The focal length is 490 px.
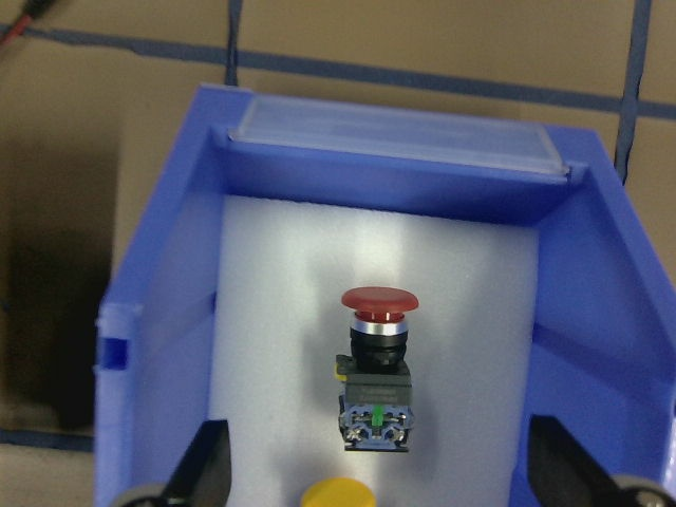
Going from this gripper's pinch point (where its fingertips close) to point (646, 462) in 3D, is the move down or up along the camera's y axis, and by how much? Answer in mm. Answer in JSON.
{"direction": "down", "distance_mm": 20}

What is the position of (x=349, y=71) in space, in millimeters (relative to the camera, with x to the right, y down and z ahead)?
(5, -107, 290)

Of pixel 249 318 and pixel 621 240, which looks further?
pixel 249 318

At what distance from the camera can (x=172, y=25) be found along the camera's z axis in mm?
285

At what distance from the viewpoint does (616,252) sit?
0.208 m

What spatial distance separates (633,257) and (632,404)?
0.190ft

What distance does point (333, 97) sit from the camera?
0.953ft

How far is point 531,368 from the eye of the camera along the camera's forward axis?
0.884ft

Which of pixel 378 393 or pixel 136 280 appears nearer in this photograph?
pixel 136 280

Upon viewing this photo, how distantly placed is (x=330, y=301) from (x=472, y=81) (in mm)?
155

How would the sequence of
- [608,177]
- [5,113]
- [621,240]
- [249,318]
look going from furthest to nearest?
[5,113], [249,318], [608,177], [621,240]

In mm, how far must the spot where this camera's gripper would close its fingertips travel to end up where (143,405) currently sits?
82

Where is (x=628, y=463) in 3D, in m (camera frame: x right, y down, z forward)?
(0.112, 0.081, 0.190)

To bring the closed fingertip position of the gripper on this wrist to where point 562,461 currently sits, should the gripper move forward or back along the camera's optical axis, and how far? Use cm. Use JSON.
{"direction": "back", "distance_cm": 3.7}

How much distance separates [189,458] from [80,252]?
0.698ft

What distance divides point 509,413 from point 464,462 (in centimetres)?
3.7

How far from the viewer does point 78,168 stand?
0.289 metres

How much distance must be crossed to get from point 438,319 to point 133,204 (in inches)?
7.47

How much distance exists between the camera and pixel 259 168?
0.237m

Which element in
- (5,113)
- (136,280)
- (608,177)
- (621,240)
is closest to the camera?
(136,280)

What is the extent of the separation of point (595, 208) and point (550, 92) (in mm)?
103

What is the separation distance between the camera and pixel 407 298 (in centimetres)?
25.0

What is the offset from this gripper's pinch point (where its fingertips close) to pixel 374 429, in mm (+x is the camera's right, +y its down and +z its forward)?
(5, 29, 81)

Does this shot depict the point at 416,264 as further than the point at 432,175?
Yes

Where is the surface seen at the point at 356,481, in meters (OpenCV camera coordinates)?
(0.009, 0.125, 0.271)

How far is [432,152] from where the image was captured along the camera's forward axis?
0.230 meters

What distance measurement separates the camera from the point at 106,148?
28.9cm
